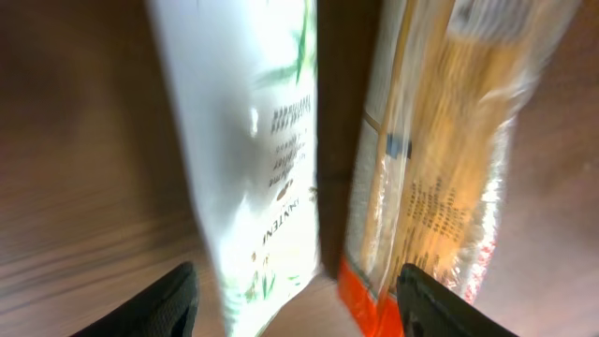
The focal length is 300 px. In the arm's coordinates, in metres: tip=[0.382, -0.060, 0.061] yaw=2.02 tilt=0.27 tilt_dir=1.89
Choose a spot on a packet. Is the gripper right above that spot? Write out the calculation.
Packet: at (238, 43)
Going straight down, the gripper lands at: (261, 178)
Error right in the picture ≈ -0.006 m
Error up in the picture ≈ 0.064 m
Picture right, in the arm's axes = (cos(yaw), sin(yaw)) = (cos(2.02), sin(2.02)) = (-0.434, 0.901)
Picture up, in the arm's axes = (-sin(yaw), cos(yaw)) = (-0.901, -0.434)
Move = error right × picture right + error up × picture up = -0.006 × (-0.434, 0.901) + 0.064 × (-0.901, -0.434) = (-0.055, -0.033) m
New position = tip + move = (0.382, -0.060) + (-0.055, -0.033) = (0.327, -0.093) m
Length of the move = √((-0.055)² + (-0.033)²) = 0.064 m
Lined up (within 0.02 m)? 0.064 ≥ 0.02, so no
